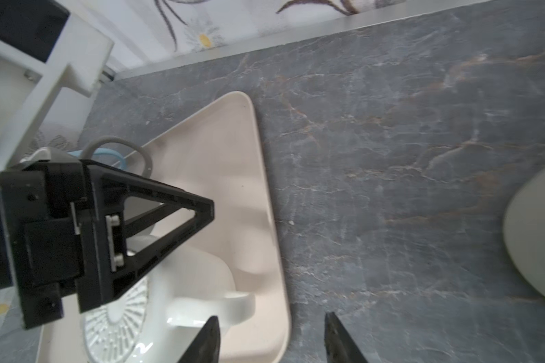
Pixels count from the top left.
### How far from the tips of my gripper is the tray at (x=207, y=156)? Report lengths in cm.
22.6 cm

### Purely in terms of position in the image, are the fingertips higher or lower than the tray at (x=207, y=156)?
lower

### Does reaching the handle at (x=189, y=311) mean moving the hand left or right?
left

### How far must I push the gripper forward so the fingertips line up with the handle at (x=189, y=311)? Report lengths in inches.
1.4 in

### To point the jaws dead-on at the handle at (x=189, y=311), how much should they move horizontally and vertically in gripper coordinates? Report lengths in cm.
left 4.8 cm; down 3.4 cm

